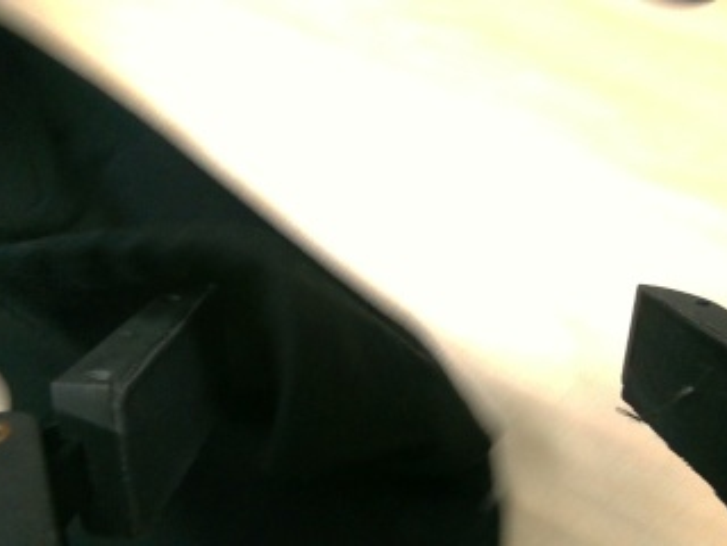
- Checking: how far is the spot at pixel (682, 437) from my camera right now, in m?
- 0.08m
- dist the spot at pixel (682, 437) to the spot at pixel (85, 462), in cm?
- 9cm
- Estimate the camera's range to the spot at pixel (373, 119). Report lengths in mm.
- 160mm
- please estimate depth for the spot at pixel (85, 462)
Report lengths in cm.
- 6cm
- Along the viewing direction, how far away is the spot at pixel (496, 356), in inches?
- 5in
